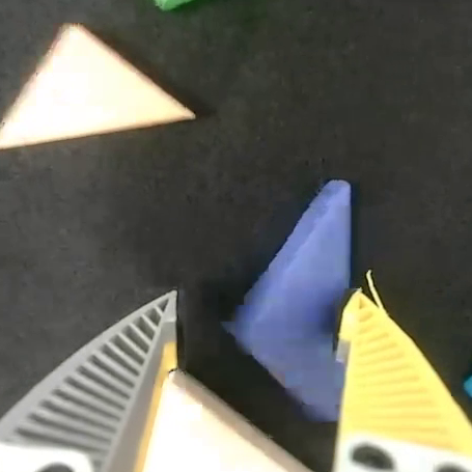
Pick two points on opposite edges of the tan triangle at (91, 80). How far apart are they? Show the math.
True span ≈ 2.4 cm
Endpoints: (82, 24), (100, 134)
Span in the image = √((100 - 82)² + (134 - 24)²) = 111 px
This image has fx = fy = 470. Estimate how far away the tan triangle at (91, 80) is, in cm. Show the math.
Depth = focal length × true span / span in the image = 470 × 2.4 / 111 = 10.2 cm
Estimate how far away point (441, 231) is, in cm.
11.1
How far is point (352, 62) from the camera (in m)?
0.104
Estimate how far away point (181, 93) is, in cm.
10.8
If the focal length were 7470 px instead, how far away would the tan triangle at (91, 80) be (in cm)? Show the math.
Depth = focal length × true span / span in the image = 7470 × 2.4 / 111 = 161.5 cm
